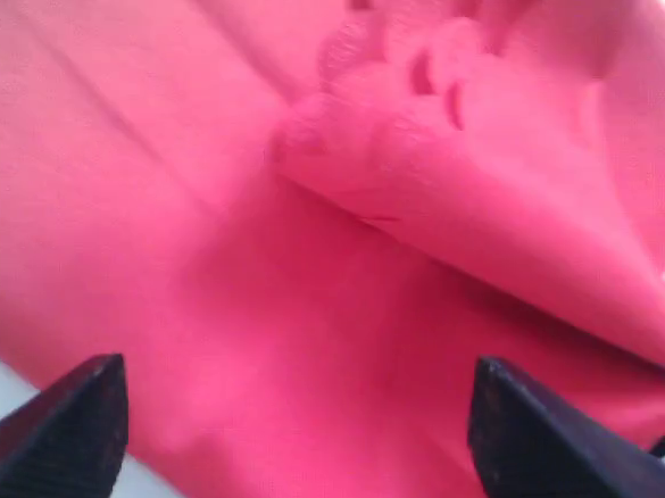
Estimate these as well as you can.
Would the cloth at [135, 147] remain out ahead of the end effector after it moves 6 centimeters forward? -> yes
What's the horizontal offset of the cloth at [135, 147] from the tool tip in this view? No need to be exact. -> 2 inches left
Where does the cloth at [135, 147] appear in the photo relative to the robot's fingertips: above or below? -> above
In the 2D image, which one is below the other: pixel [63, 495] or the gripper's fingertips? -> pixel [63, 495]
